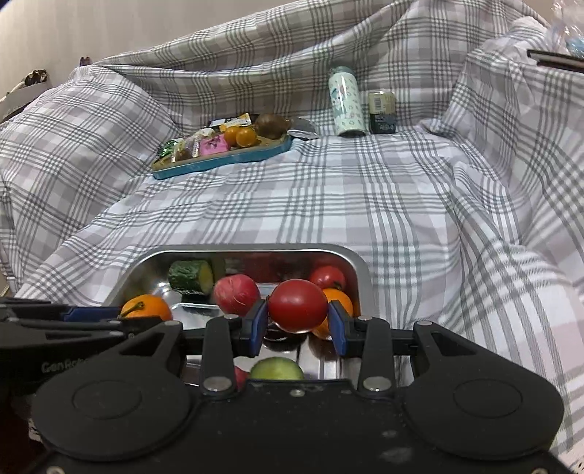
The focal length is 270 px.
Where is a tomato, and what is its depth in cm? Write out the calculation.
Pixel: (296, 303)
Edge pixels: (279, 326), (316, 285)
Size in the image = √((316 − 279)² + (326 − 285)²) = 55 px
True size ≈ 3.0 cm
Depth = focal length × true size / size in the image = 270 × 3.0 / 55 = 14.7 cm
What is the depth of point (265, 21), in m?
0.457
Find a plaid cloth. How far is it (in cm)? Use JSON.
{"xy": [461, 209], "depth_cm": 21.3}
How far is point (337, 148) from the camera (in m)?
0.479
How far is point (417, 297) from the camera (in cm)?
22.3
